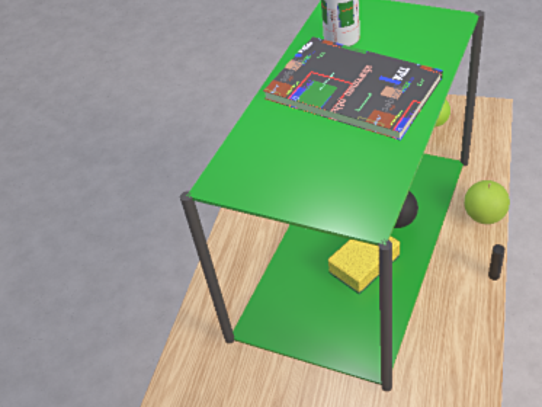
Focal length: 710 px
nearer the camera, the book at pixel [355, 86] or the sponge at pixel [358, 263]	book
the surface at [406, 35] distance from viewpoint (metres)	1.03
point-to-point distance the sponge at pixel [358, 263]–the book at pixel [355, 86] (metres)	0.30
the surface at [150, 192] distance to camera (metres)	2.34
the surface at [225, 118]/the surface at [108, 321] farther from lens	surface at [225, 118]
larger camera distance the surface at [185, 247] or the surface at [474, 202]	surface at [185, 247]
real distance the surface at [60, 228] to the surface at [406, 35] (metres)	1.54
depth to the surface at [60, 228] (metres)	2.28
